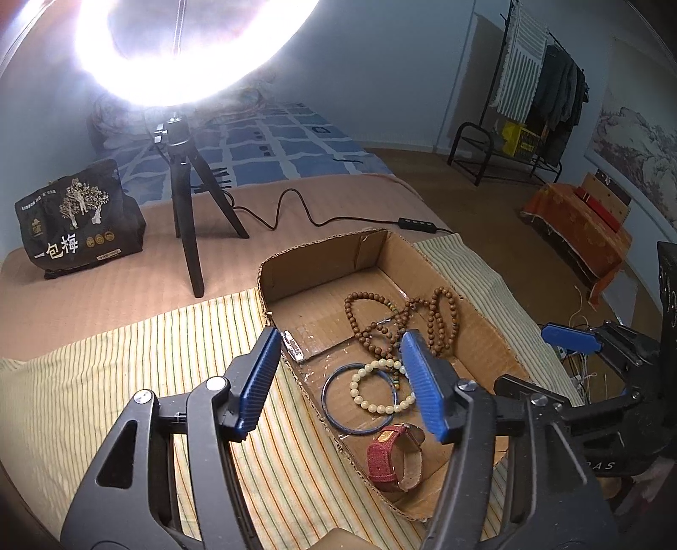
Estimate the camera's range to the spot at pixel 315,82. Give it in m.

Around 1.266 m.

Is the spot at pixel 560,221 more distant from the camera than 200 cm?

no

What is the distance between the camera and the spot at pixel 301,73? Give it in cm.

It's roughly 119.4 cm from the lens.

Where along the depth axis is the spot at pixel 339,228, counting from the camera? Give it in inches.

Around 16.2 in.

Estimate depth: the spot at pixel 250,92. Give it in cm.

Roughly 79.3 cm from the viewpoint.

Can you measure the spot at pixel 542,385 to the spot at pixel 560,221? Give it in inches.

It comes to 54.5 in.

